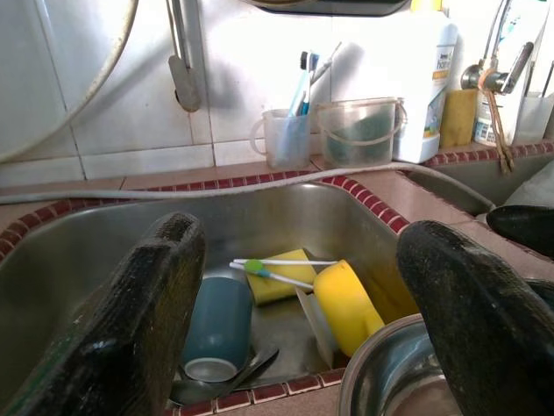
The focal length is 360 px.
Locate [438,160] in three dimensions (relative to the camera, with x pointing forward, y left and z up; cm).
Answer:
(56.1, -25.8, 7.6)

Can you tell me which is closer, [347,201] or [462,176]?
[347,201]

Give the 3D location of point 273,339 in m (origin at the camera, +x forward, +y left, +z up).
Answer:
(0.436, 0.005, -0.161)

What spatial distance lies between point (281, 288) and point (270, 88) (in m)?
0.29

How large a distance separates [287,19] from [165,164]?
0.906 feet

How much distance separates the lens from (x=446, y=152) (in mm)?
583

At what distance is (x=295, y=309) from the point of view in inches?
18.83

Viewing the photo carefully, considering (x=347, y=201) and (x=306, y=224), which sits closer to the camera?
(x=347, y=201)

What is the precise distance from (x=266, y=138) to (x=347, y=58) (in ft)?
0.60

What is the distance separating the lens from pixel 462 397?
75 millimetres

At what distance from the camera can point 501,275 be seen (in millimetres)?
69

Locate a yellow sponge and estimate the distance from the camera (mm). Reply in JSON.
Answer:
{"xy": [280, 291], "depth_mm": 485}

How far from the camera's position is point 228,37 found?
49.0 cm

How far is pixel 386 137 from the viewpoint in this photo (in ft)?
1.56

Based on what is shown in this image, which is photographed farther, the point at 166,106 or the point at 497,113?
the point at 497,113

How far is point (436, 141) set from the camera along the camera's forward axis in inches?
21.26

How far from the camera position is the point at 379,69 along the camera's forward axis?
552mm

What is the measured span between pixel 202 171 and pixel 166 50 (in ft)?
0.57
